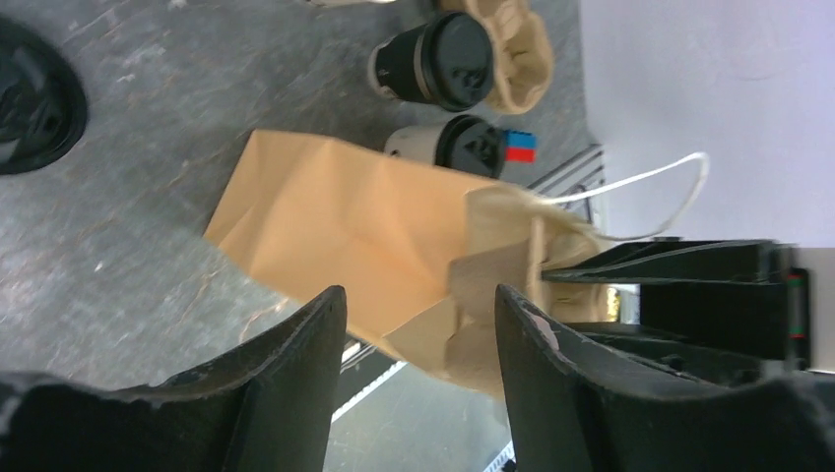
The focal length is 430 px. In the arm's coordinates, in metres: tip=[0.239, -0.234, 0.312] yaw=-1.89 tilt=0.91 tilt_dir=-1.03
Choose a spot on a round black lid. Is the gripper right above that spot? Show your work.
Round black lid: at (41, 92)
Spot straight below the gripper: (200, 195)
Offset right in the image: about -0.093 m
Offset up in the image: about 0.080 m
Image right, in the arm's axes = (cos(yaw), sin(yaw)) = (cos(-1.89), sin(-1.89)) = (-0.314, -0.949)
Image up, in the arm's axes = (-sin(yaw), cos(yaw)) = (0.949, -0.314)
Move = offset right * image right + offset up * image up = -0.093 * (-0.314, -0.949) + 0.080 * (0.949, -0.314) = (0.105, 0.063) m
New position = tip + move = (0.239, -0.234) + (0.105, 0.063) = (0.344, -0.171) m
Distance to move = sqrt(0.105^2 + 0.063^2) = 0.122 m
Lined up (within 0.02 m)? 0.122 >= 0.02, so no
